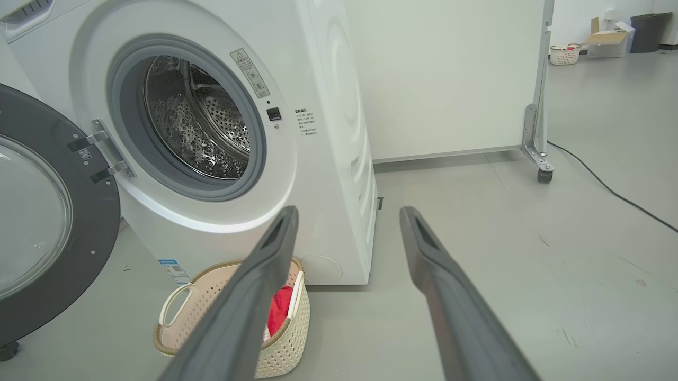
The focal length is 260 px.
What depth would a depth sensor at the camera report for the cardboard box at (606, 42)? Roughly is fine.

Around 197 centimetres.

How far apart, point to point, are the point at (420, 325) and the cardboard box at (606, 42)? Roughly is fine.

I'd say 289 centimetres.

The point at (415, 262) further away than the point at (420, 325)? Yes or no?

No.

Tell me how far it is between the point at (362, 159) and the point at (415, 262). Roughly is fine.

Looks like 60 centimetres.

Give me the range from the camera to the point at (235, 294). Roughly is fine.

Somewhere near 7 centimetres.

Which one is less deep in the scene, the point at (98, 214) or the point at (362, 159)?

the point at (98, 214)

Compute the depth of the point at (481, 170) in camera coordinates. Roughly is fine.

That's 96 centimetres.

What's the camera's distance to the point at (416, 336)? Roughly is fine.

Roughly 50 centimetres from the viewpoint.

